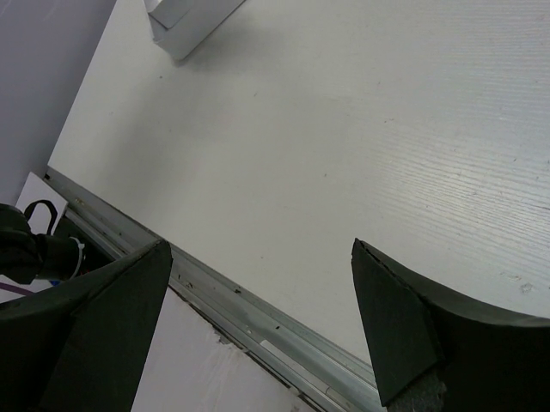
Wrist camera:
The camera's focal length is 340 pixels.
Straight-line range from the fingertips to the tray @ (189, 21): 16.3 inches.
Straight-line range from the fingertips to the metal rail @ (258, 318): 7.9 inches.
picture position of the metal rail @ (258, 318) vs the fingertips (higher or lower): Lower.
